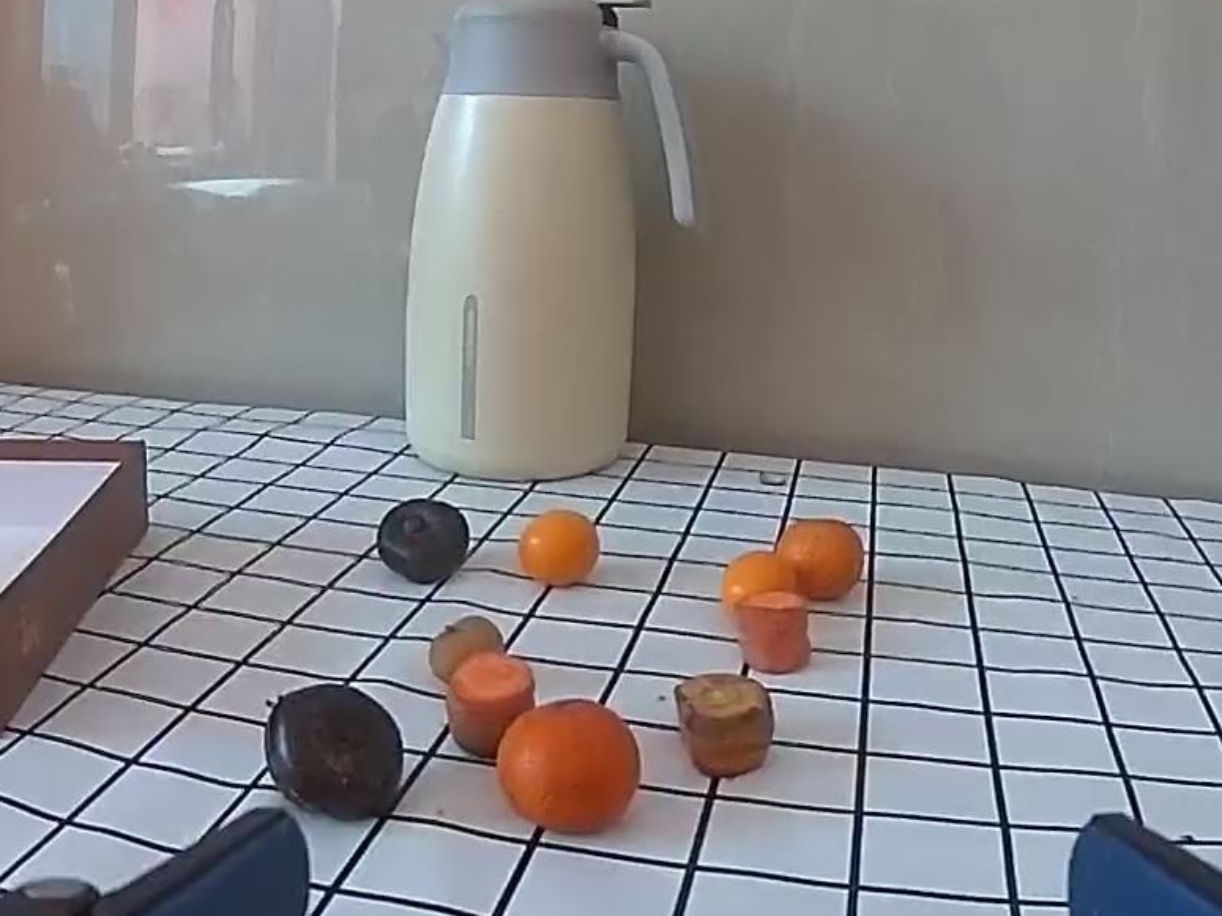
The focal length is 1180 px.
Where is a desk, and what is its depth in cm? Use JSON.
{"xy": [1197, 737], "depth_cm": 41.9}
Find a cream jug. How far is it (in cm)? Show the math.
Position in the image: (522, 264)
Opposite edges: (413, 220), (636, 247)
Apparent size = sqrt((636 - 413)^2 + (247 - 220)^2) = 225 px
Actual size ≈ 12.7 cm
Depth = focal length * actual size / apparent size = 1180 * 12.7 / 225 = 66.6 cm
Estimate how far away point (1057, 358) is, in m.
0.717
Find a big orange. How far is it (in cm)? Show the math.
Position in the image: (570, 763)
Opposite edges: (495, 767), (640, 767)
Apparent size = 640 - 495 = 145 px
Actual size ≈ 4.3 cm
Depth = focal length * actual size / apparent size = 1180 * 4.3 / 145 = 35.0 cm
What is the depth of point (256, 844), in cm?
11.5
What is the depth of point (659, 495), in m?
0.651
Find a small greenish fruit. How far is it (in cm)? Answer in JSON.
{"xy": [464, 645], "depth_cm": 41.9}
